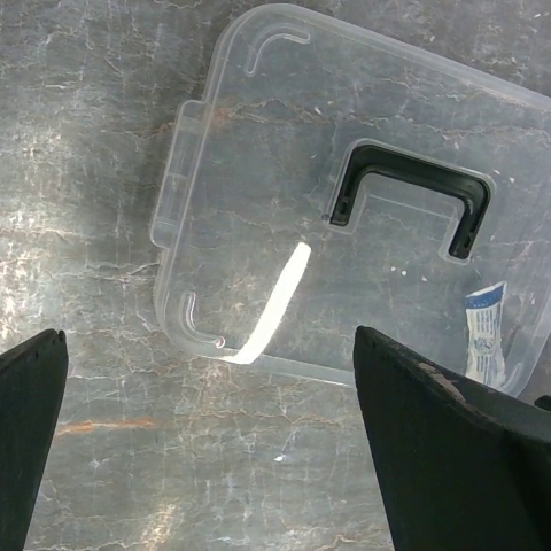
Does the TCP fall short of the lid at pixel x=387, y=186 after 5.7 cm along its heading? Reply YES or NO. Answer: YES
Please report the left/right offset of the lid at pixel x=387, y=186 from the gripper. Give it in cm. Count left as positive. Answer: -8.5
